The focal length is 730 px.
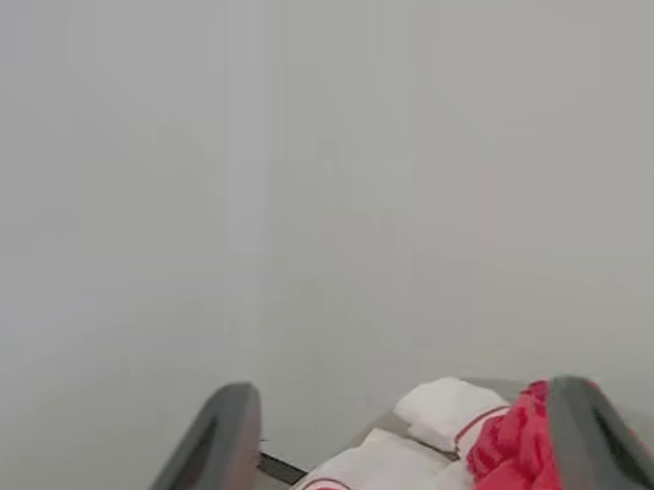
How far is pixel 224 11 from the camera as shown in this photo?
0.76 m

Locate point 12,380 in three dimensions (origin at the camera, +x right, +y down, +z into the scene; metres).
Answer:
(-0.282, 0.124, 0.680)

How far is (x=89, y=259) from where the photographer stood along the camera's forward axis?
71.4cm

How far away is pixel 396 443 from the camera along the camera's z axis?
0.44m

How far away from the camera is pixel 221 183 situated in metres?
0.82

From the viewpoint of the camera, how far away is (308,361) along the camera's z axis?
2.798 ft

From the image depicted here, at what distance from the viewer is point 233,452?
0.09m

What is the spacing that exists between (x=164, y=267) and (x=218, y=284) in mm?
88

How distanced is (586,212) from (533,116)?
0.314ft

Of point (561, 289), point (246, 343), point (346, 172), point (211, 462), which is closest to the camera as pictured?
point (211, 462)

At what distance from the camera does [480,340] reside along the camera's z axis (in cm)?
71.1

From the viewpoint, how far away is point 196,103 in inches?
30.27

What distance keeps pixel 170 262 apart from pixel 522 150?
0.39 m

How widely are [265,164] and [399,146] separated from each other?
17.8 cm

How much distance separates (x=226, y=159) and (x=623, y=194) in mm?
430

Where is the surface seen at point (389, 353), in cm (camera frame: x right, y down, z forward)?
(6.9, 11.9, 78.3)

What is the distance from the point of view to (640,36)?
22.03 inches

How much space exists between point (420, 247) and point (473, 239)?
0.199 feet

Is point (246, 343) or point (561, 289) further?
point (246, 343)

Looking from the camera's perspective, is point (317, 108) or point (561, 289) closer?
point (561, 289)

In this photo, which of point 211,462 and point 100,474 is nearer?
point 211,462

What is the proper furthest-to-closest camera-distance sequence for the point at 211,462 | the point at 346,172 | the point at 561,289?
the point at 346,172 → the point at 561,289 → the point at 211,462

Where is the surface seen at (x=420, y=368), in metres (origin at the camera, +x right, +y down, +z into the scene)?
(0.100, 0.133, 0.763)
